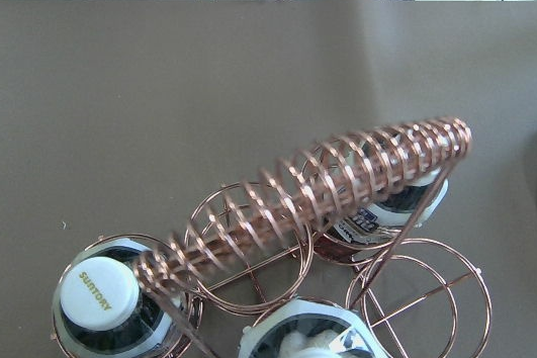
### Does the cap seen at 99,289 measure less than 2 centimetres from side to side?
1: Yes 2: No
2

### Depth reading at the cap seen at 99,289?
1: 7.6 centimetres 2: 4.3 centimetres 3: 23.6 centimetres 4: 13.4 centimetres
3

